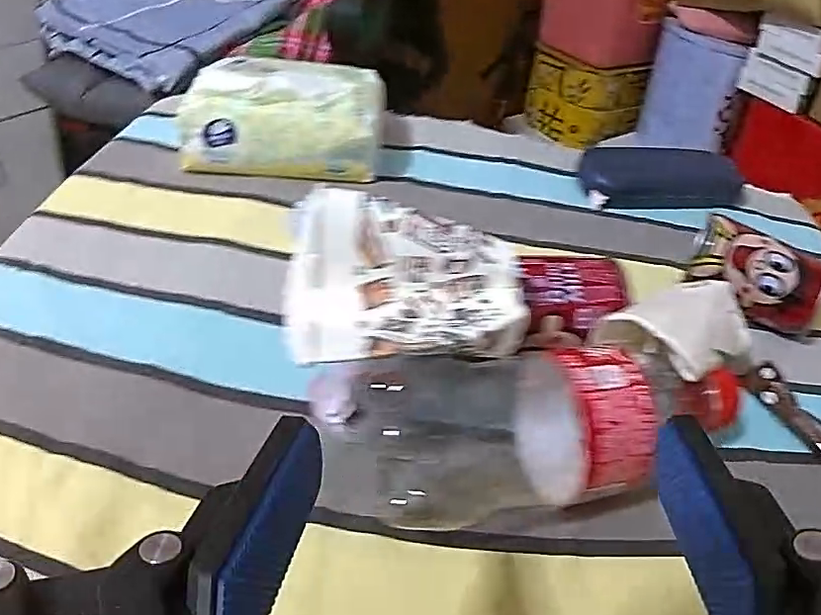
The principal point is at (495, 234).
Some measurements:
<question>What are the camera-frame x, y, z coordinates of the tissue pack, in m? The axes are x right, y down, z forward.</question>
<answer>(-0.130, -0.085, 0.357)</answer>
